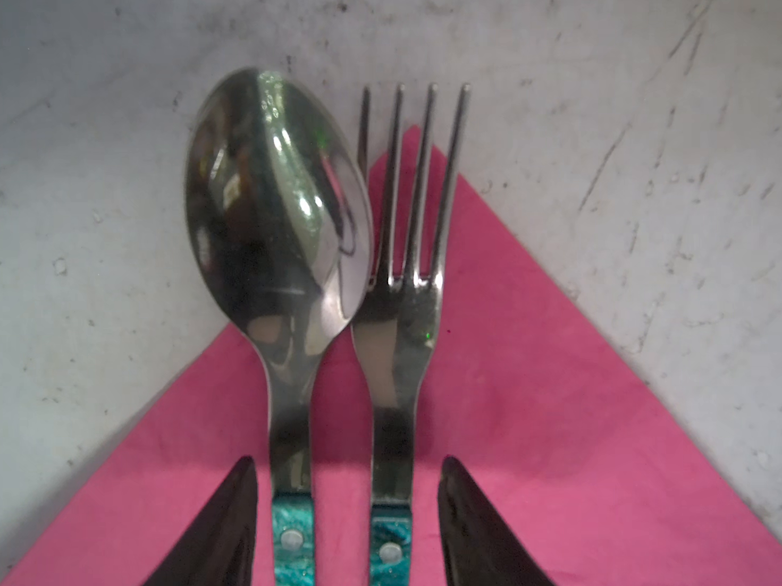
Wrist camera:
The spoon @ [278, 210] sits 3 inches from the gripper's fingertips.
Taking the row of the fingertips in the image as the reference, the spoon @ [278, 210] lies above it.
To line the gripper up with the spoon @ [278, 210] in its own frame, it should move 1 inch left and 3 inches up.
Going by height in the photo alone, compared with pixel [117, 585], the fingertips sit higher.
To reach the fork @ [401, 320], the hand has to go right.
